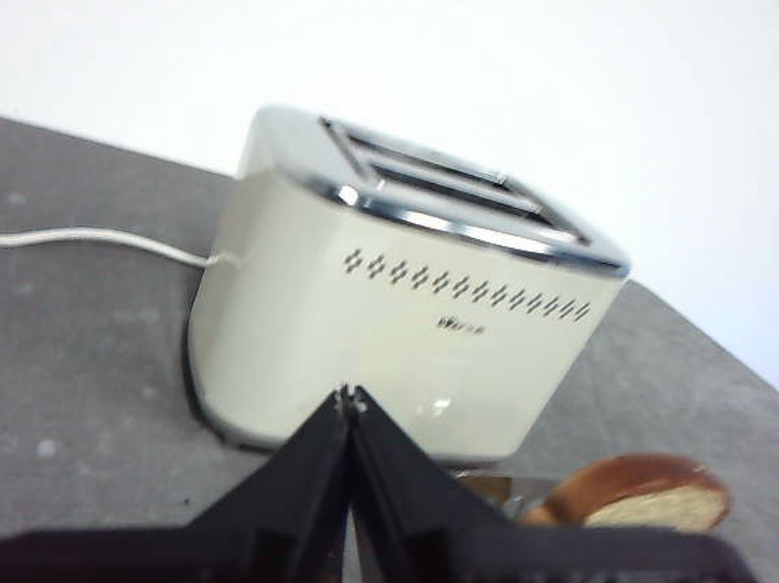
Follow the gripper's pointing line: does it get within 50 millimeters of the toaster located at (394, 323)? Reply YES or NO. NO
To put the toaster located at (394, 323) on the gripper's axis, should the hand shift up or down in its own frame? down
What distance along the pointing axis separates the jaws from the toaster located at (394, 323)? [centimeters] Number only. 20.0
